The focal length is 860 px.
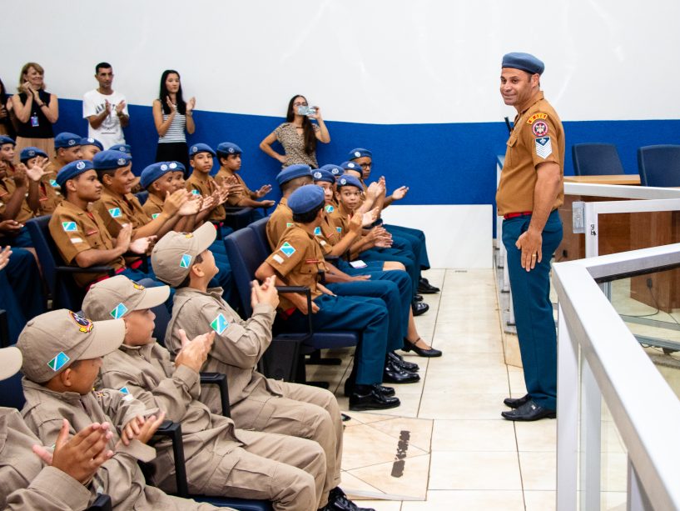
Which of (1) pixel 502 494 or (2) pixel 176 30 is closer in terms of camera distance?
(1) pixel 502 494

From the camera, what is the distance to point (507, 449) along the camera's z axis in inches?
139

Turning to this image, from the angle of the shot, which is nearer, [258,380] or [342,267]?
[258,380]

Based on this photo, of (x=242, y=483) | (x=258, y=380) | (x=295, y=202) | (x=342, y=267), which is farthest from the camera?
(x=342, y=267)

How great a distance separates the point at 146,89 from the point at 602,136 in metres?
4.31

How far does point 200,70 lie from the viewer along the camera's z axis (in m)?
8.17

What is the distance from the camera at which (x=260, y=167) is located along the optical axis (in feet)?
27.3

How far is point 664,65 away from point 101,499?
281 inches

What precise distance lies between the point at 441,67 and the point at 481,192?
47.6 inches

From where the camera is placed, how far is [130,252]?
14.7 ft

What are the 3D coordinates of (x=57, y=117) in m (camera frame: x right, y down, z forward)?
(-2.72, -1.32, 8.22)

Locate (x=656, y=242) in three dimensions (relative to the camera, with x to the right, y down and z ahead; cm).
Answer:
(118, -5, 321)

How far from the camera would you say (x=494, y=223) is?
8145 mm

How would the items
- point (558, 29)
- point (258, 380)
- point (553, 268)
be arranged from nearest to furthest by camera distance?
1. point (553, 268)
2. point (258, 380)
3. point (558, 29)

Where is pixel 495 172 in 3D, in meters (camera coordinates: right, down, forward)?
(1.44, -0.77, 7.96)

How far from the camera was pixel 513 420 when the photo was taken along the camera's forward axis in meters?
3.86

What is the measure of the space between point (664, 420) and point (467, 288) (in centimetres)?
636

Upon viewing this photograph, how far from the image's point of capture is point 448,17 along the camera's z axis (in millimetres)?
7830

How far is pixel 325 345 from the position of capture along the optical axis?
4003mm

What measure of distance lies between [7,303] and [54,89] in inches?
186

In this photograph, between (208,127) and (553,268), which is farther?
(208,127)

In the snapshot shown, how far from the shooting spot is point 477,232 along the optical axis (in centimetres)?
803

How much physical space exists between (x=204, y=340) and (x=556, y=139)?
1.84 m
